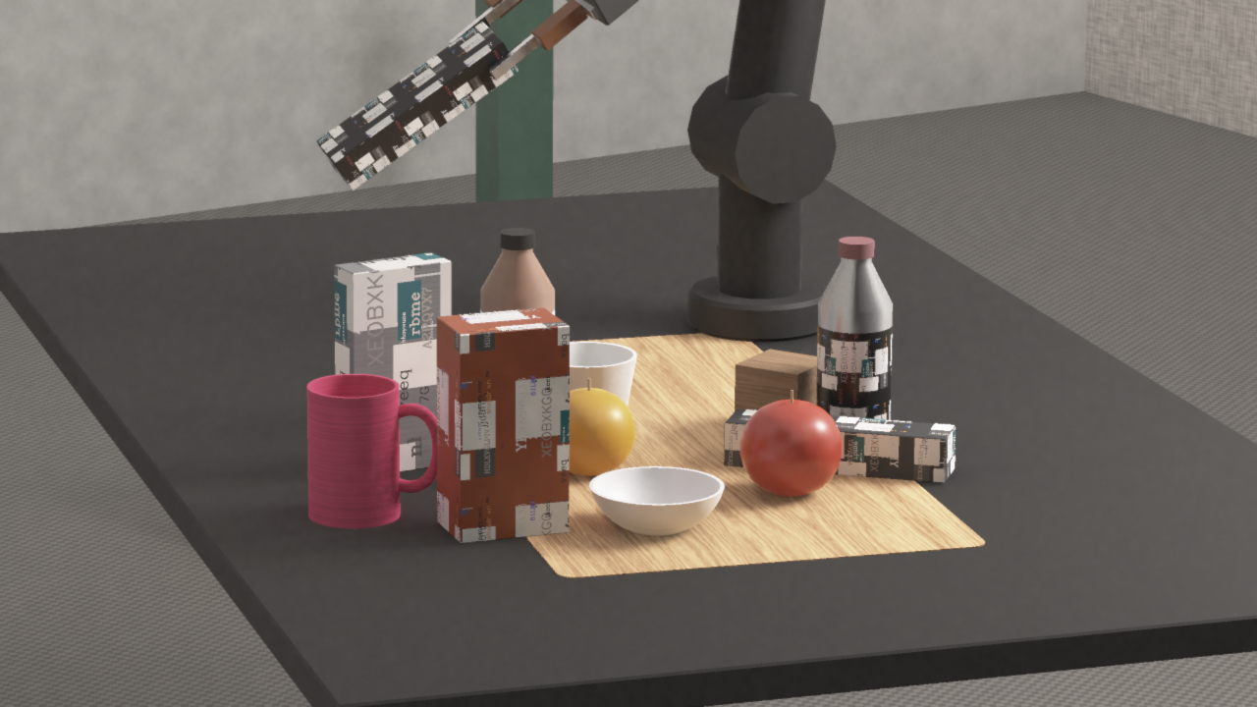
Can you tell how far the bottle @ x=854, y=337 is from the camera?

About 3.8 meters from the camera.

Quick one: the bowl @ x=656, y=498 or the spot at x=823, y=205, which is farther out from the camera?

The farther one is the spot at x=823, y=205.

Does the box @ x=415, y=106 lie beyond 2 meters of the camera? Yes or no?

Yes

Find which of the spot at x=382, y=50 and the spot at x=468, y=379 lies farther from the camera.

the spot at x=382, y=50

How far is the spot at x=496, y=94 from me, looking through this camera?

Estimated at 7.1 meters.

Depth to the spot at x=505, y=497, please.

The camera is 3.6 meters from the spot at x=505, y=497.

What distance separates the spot at x=477, y=511 from the camera?

That's 3.6 meters.

